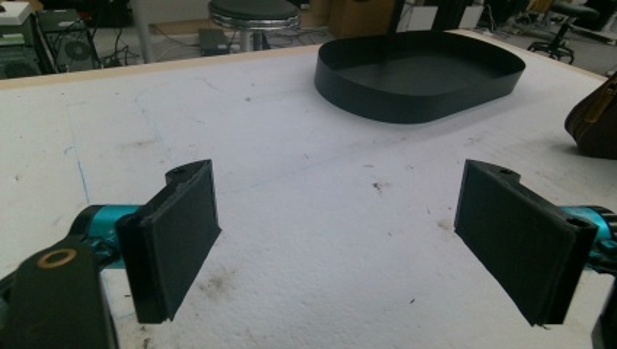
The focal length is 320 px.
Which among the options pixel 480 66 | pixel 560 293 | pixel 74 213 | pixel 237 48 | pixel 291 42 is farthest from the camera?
pixel 291 42

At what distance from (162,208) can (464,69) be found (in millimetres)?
488

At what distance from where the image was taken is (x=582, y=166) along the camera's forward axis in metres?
0.279

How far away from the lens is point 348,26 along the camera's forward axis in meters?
2.476

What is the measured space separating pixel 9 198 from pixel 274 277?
164 millimetres

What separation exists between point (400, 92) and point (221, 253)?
27.8 cm

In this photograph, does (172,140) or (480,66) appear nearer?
(172,140)

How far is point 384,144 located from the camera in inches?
10.69

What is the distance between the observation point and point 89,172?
0.682 ft

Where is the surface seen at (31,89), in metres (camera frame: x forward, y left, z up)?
(0.279, 0.247, 0.076)

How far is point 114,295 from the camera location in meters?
0.139

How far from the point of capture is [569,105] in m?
0.387

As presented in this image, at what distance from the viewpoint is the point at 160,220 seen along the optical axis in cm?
6.8

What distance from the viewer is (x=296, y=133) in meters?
0.270

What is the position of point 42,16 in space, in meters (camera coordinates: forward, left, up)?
(1.250, 1.058, 0.629)

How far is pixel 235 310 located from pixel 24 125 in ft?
0.744

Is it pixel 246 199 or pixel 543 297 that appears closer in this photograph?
pixel 543 297

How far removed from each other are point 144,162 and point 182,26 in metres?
2.332

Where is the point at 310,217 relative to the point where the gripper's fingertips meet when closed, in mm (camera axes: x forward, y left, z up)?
(84, 8, -19)

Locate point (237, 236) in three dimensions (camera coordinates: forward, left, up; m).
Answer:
(0.181, 0.041, -0.035)

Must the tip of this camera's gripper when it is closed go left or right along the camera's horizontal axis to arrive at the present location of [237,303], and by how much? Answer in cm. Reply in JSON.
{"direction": "left", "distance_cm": 4.3}

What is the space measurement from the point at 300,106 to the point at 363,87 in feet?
0.204

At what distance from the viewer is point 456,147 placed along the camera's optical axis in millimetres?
280

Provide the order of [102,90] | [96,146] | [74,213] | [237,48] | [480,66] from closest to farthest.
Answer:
[74,213] < [96,146] < [102,90] < [480,66] < [237,48]

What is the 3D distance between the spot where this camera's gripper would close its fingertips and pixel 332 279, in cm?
7.1

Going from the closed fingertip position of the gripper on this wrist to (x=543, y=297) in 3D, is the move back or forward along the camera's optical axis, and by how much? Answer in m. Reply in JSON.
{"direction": "back", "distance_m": 0.043}
